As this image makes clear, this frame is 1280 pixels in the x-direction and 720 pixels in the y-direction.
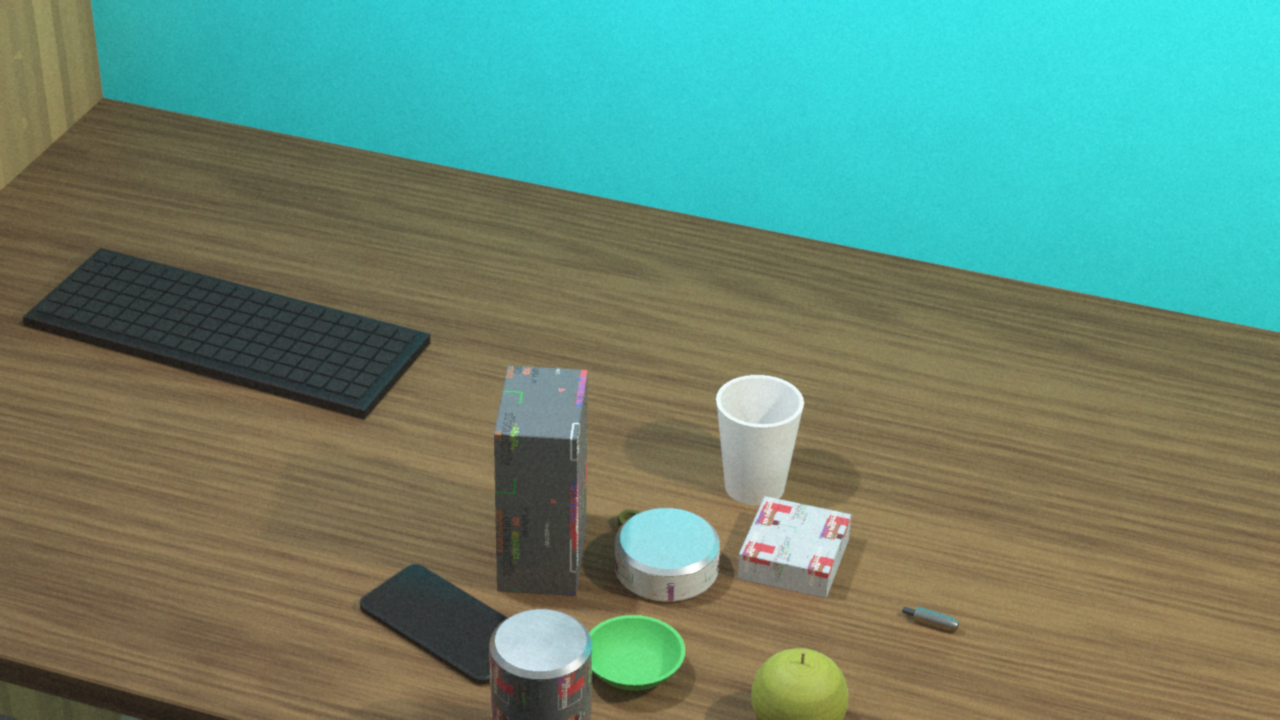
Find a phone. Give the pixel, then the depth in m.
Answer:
[437,619], 1.868 m

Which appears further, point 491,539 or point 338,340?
point 338,340

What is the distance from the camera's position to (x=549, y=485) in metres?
1.841

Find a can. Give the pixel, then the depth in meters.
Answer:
(667, 555), 1.896 meters

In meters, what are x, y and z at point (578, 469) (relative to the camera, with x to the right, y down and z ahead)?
(-0.048, 0.086, 1.848)

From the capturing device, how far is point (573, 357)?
2.178 meters

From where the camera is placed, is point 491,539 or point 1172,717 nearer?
point 1172,717

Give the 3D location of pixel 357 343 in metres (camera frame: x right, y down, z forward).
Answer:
(-0.259, -0.015, 2.164)

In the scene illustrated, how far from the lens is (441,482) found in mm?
2023

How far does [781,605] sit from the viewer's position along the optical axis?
6.240 ft

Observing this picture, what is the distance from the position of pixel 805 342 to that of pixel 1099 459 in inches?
11.89

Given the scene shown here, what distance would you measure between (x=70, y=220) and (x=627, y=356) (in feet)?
1.964

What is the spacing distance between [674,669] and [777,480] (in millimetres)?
249

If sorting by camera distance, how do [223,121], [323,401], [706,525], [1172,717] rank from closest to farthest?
[1172,717] < [706,525] < [323,401] < [223,121]

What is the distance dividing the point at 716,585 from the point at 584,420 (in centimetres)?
17.6

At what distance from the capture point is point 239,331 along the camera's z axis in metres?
2.177

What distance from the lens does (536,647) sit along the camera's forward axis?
5.557ft

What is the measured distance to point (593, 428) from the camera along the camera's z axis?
209.0cm

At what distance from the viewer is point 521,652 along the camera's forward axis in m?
1.689
